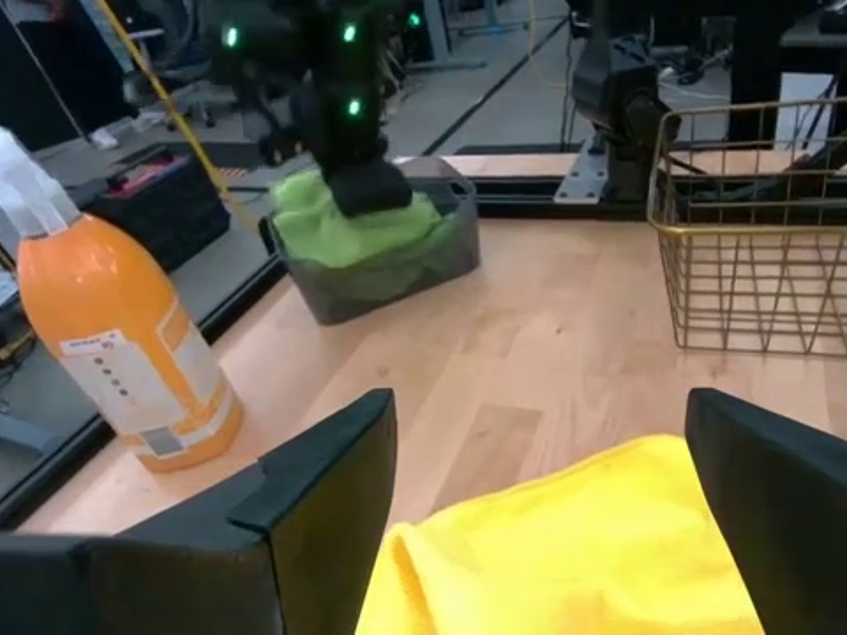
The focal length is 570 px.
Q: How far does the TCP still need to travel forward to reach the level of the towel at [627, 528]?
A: Roughly 16.7 cm ahead of the tips.
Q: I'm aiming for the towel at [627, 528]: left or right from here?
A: It's right for the towel at [627, 528].
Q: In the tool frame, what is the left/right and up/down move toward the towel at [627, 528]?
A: It's 6.8 cm to the right and 16.4 cm down in the gripper's frame.
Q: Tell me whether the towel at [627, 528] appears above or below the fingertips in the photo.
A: The towel at [627, 528] appears below the fingertips in the photo.
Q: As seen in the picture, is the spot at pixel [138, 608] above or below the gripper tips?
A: In the picture, the spot at pixel [138, 608] is below the gripper tips.
